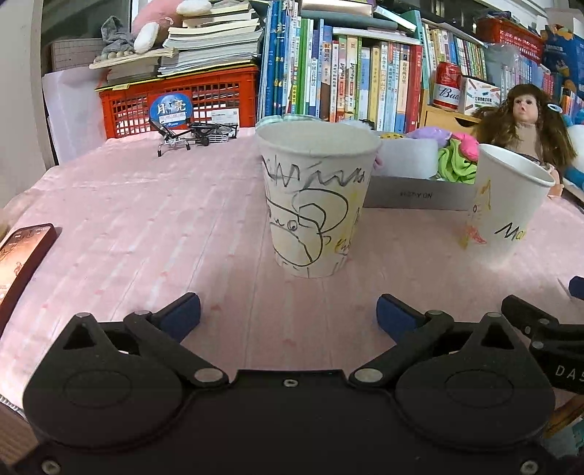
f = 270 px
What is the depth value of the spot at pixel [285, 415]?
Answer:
1.8 inches
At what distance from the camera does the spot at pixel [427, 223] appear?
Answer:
9.6 inches
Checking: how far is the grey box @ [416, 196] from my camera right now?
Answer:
10.1 inches
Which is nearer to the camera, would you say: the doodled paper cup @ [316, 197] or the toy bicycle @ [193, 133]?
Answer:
the doodled paper cup
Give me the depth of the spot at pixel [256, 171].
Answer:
13.3 inches
